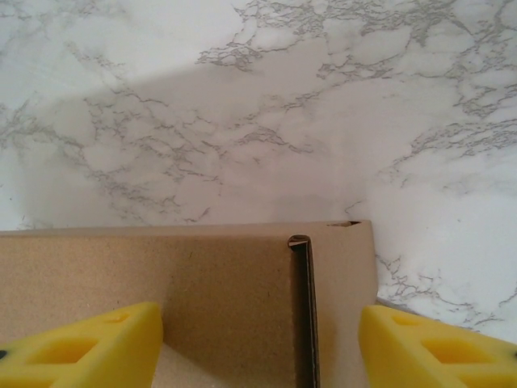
- How far off is the paper box at (187, 300) from the hand's fingertips (centimetres)? Number only.
= 2.4
